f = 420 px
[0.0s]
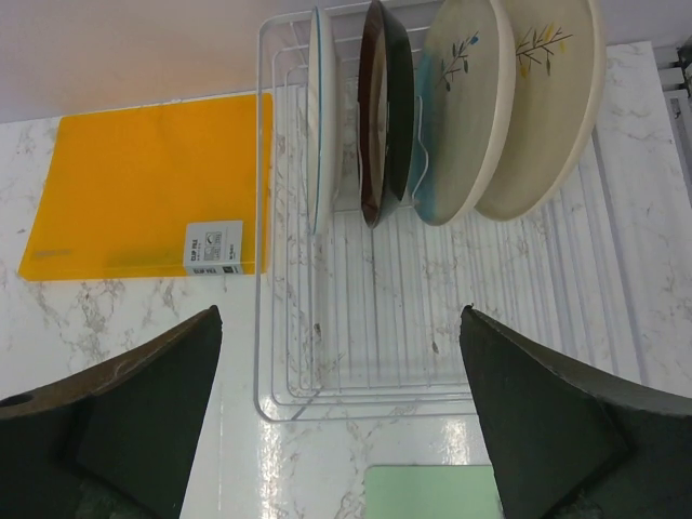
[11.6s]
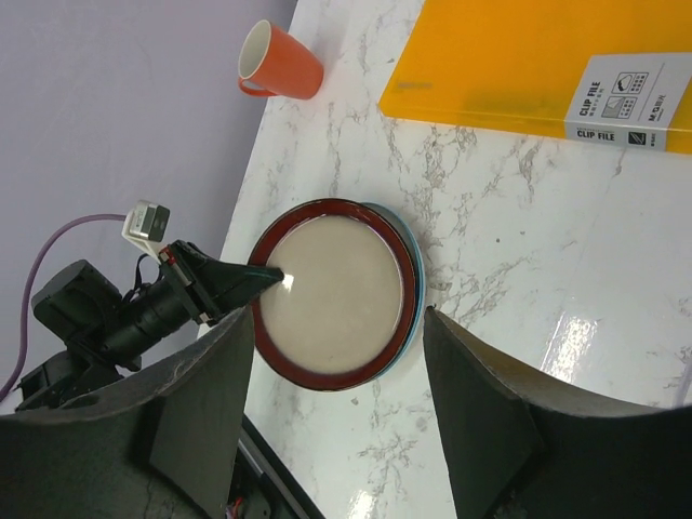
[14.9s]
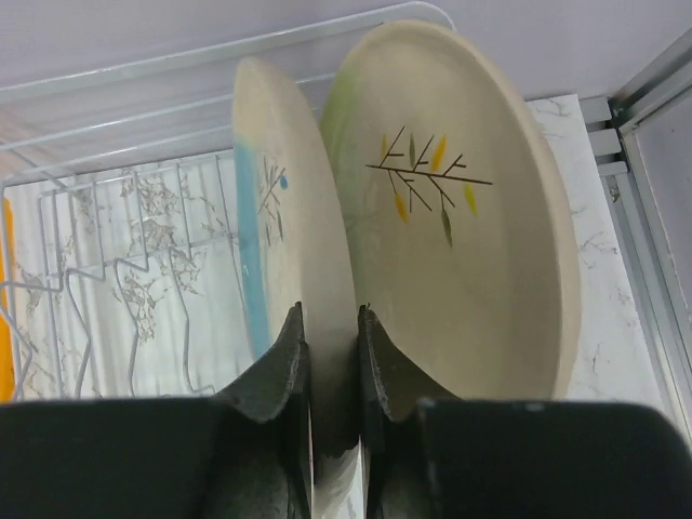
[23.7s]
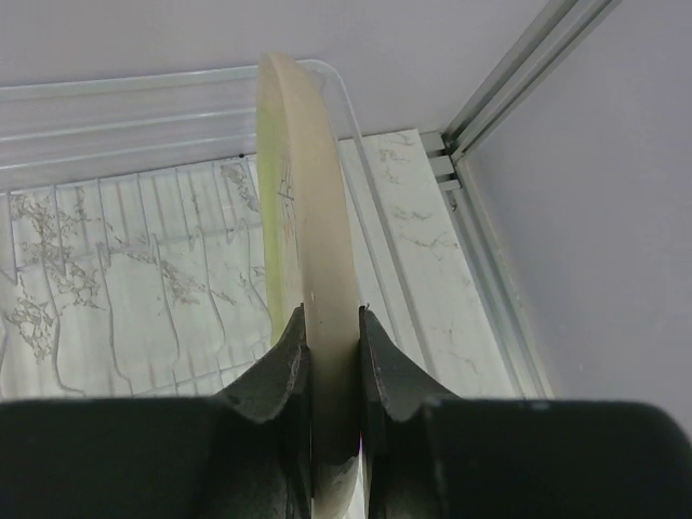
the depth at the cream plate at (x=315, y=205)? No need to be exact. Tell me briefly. Looks like 0.11m.
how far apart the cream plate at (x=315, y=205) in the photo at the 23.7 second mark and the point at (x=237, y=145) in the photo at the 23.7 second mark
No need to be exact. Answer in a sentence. The distance is about 0.29m.
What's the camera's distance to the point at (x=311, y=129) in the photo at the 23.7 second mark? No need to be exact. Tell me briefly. Estimated at 0.12m.
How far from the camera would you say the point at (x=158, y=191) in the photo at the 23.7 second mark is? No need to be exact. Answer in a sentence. I'd estimate 0.36m.
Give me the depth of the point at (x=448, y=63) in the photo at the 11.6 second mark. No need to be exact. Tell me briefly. About 0.43m from the camera.
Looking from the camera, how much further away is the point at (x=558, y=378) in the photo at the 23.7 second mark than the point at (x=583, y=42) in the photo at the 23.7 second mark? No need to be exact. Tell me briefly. by 0.11m
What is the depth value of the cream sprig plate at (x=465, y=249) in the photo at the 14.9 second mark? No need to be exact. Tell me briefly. Looks like 0.17m.
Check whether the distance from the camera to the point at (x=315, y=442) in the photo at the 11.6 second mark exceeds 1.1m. no
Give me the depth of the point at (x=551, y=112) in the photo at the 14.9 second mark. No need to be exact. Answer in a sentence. It's roughly 0.34m from the lens.
